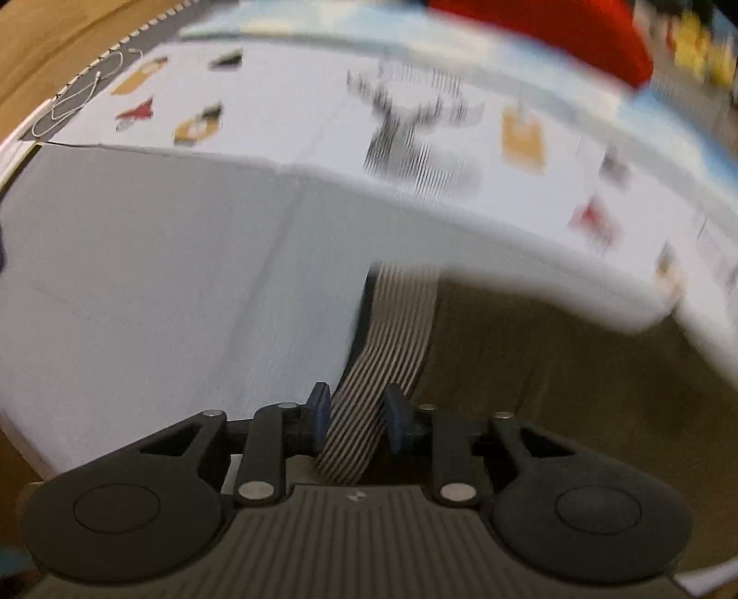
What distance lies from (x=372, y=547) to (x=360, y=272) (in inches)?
9.05

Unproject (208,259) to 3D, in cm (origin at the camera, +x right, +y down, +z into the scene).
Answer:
(-12.4, -4.1, 26.2)

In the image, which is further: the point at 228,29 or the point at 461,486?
the point at 228,29

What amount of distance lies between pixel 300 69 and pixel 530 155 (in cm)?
33.2

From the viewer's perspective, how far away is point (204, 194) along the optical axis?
0.29 meters

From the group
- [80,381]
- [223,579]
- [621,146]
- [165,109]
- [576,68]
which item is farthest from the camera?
[576,68]

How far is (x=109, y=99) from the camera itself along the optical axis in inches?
14.41

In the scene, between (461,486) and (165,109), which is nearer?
(461,486)

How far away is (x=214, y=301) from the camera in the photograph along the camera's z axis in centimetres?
24.7

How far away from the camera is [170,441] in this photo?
7.8 cm

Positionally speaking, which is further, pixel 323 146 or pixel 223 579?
pixel 323 146

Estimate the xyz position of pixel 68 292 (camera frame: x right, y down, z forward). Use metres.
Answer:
(-0.276, -0.015, 0.238)

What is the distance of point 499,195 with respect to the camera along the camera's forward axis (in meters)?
0.32

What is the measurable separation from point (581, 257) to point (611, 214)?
0.12 m

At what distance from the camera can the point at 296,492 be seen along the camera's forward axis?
60mm

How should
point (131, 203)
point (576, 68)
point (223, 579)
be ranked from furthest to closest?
point (576, 68)
point (131, 203)
point (223, 579)

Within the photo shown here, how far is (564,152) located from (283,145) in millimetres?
362

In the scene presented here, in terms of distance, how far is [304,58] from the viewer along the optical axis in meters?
0.41

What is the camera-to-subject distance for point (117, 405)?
0.21 meters

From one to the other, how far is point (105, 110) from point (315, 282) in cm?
46.5

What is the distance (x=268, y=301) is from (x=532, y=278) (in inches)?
8.83

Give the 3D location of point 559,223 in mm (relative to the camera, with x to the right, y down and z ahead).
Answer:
(212, -90, 313)

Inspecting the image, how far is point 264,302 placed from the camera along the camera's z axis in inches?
9.82
